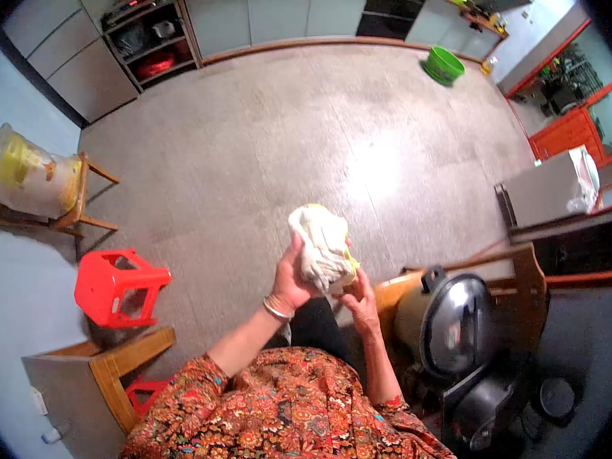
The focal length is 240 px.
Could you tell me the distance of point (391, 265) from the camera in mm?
1385

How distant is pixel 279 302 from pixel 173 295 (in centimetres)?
117.7

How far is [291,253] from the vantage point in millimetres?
367

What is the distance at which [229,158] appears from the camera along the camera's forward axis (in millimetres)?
1401

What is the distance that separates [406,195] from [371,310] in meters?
1.258

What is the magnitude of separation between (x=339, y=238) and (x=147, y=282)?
1117mm

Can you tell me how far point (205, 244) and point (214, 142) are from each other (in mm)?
691

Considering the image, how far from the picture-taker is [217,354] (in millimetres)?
347

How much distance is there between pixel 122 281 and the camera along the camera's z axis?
0.823 m

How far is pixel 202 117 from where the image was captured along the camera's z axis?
148.5 cm

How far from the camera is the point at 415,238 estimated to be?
1431mm

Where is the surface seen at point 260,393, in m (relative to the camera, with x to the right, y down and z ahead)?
(-0.052, 0.193, 0.225)

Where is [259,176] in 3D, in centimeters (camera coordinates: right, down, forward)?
(-27.7, -32.1, 138.3)

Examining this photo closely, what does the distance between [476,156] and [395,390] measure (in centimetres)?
204.3

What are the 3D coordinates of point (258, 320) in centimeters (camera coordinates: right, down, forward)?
(-7.7, 14.9, 36.3)

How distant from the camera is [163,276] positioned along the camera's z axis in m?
1.184

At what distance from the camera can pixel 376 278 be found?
139.1 cm

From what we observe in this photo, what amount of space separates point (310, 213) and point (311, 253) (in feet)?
0.247
